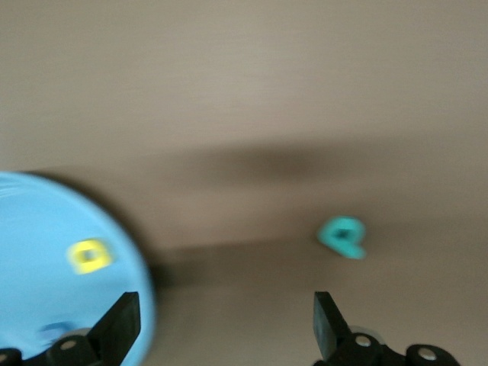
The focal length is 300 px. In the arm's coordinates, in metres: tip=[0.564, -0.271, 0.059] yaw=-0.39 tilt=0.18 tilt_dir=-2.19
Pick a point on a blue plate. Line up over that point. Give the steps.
Blue plate: at (46, 221)
Where the gripper would land: (236, 244)
Error right in the image ≈ -0.142 m
Error up in the image ≈ 0.024 m
Image right, in the arm's axes = (cos(yaw), sin(yaw)) = (cos(-0.39), sin(-0.39)) = (0.925, -0.380)
Image up, in the arm's axes = (-sin(yaw), cos(yaw)) = (0.380, 0.925)
Move = error right × image right + error up × image up = -0.142 × (0.925, -0.380) + 0.024 × (0.380, 0.925) = (-0.122, 0.076) m
New position = tip + move = (0.564, -0.271) + (-0.122, 0.076) = (0.442, -0.195) m
Distance to move = √((-0.122)² + 0.076²) = 0.144 m
Lined up before the move (within 0.02 m)? 0.144 ≥ 0.02, so no
